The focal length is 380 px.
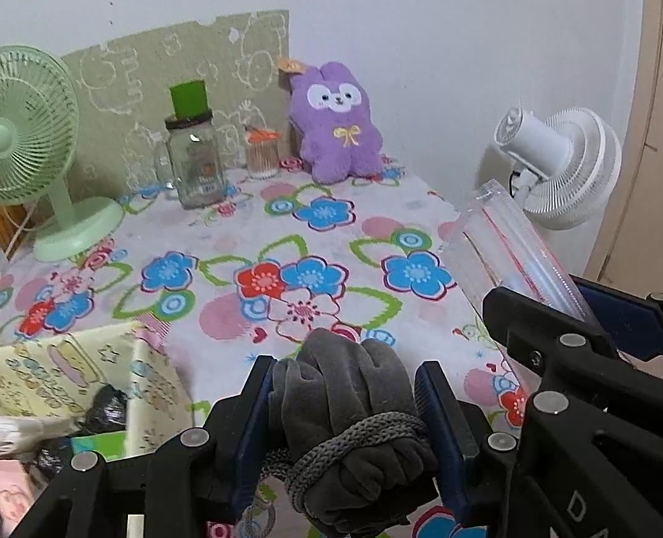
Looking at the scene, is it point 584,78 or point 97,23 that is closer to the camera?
point 97,23

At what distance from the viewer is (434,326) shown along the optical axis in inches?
13.26

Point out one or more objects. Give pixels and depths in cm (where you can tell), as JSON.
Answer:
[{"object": "green lid", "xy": [188, 99], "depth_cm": 46.4}, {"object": "flowered tablecloth", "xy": [279, 233], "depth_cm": 47.9}, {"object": "yellow patterned box", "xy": [50, 393], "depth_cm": 21.8}, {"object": "purple plush bunny", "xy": [337, 121], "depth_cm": 56.4}, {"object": "small jar", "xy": [262, 152], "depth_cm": 59.5}, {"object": "green desk fan", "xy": [13, 146]}]

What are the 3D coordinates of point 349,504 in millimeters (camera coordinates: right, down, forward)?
(4, 55, 76)

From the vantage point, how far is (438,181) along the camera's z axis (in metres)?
0.84

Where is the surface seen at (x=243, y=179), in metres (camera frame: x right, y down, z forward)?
(-0.151, -0.153, 0.626)

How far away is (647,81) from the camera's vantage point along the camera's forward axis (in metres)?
0.74

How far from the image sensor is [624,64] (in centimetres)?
77.7

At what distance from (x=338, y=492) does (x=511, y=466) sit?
0.130 feet

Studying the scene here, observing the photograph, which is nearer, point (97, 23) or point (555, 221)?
point (97, 23)

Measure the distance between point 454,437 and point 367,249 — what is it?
370mm

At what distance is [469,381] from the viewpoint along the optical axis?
28.5 cm

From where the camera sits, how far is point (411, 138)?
75.7 centimetres

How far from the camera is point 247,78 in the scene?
0.59 m

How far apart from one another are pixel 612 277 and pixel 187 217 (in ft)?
4.41

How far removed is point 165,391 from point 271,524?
109mm

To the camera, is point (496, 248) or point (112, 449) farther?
point (112, 449)

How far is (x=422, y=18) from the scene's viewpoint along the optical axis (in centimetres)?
60.7
